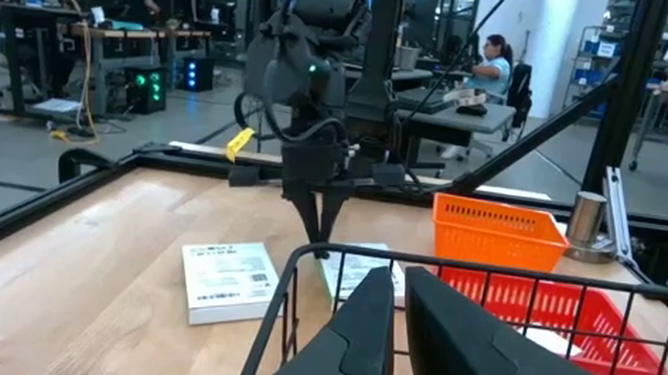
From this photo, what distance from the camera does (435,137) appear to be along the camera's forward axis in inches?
46.37

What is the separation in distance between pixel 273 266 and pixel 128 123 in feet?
12.11

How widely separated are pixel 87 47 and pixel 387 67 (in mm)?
3655

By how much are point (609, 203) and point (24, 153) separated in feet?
11.55

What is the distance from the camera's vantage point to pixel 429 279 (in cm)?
9.5

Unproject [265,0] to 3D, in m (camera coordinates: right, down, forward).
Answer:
(-0.186, -0.510, 1.272)

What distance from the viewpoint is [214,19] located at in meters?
4.29

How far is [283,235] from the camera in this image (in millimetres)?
557

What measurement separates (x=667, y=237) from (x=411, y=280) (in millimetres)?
771

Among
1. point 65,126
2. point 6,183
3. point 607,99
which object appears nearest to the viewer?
point 607,99

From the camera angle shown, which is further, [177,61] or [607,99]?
[177,61]

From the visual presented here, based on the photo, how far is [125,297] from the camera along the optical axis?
39.9cm

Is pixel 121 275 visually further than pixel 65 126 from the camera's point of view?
No

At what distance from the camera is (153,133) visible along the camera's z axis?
3.55 metres

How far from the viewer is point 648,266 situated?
69.1 centimetres

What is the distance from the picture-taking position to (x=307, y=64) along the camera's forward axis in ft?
1.28

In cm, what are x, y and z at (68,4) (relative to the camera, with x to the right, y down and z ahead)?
(-205.8, -141.6, 365.3)

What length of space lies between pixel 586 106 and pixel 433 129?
0.54m

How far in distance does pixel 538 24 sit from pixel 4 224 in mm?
4408

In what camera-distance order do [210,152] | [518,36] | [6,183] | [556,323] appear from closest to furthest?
1. [556,323]
2. [210,152]
3. [6,183]
4. [518,36]

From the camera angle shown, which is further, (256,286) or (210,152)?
(210,152)

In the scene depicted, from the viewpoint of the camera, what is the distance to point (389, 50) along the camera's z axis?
0.66 m

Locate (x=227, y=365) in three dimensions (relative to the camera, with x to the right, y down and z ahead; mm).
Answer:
(-78, 131, 334)
